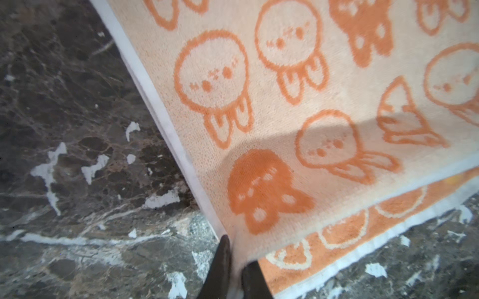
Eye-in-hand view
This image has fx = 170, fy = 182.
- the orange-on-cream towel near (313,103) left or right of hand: right
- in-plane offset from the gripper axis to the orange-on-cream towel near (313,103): right 57 mm; up 62 mm
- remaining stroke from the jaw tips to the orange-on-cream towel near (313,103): 56 mm
